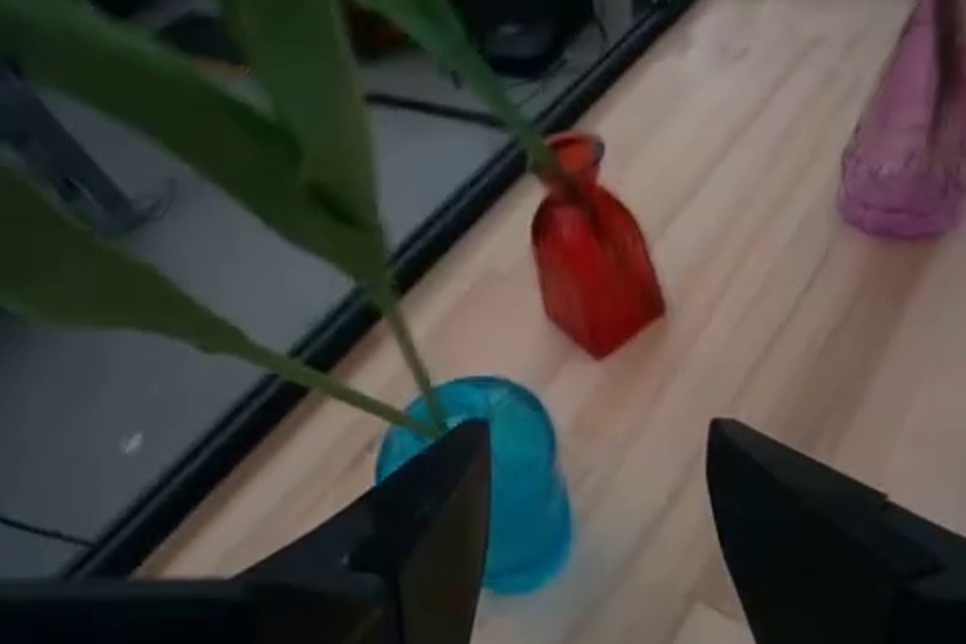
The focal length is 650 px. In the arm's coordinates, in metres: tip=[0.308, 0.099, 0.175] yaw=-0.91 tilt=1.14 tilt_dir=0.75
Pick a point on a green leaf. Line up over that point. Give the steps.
Green leaf: at (59, 277)
Spot straight below the gripper: below the image
Offset right in the image ≈ -0.088 m
Offset up in the image ≈ 0.020 m
Image right, in the arm's axes = (cos(yaw), sin(yaw)) = (cos(-0.91), sin(-0.91)) = (0.614, -0.790)
Image up, in the arm's axes = (-sin(yaw), cos(yaw)) = (0.790, 0.614)
Move = offset right × image right + offset up × image up = -0.088 × (0.614, -0.790) + 0.020 × (0.790, 0.614) = (-0.038, 0.082) m
Target = tip + move = (0.308, 0.099) + (-0.038, 0.082) = (0.270, 0.181) m
Length of the move = √((-0.038)² + 0.082²) = 0.090 m
Lined up to begin with (within 0.02 m)? 0.090 ≥ 0.02, so no
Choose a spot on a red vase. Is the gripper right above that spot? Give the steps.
Red vase: at (597, 277)
Spot straight below the gripper: below the image
Offset right in the image ≈ -0.008 m
Offset up in the image ≈ 0.189 m
Image right, in the arm's axes = (cos(yaw), sin(yaw)) = (cos(-0.91), sin(-0.91)) = (0.614, -0.790)
Image up, in the arm's axes = (-sin(yaw), cos(yaw)) = (0.790, 0.614)
Move = offset right × image right + offset up × image up = -0.008 × (0.614, -0.790) + 0.189 × (0.790, 0.614) = (0.144, 0.122) m
Target = tip + move = (0.308, 0.099) + (0.144, 0.122) = (0.452, 0.221) m
Length of the move = √(0.144² + 0.122²) = 0.189 m
Lined up (within 0.02 m)? 0.189 ≥ 0.02, so no
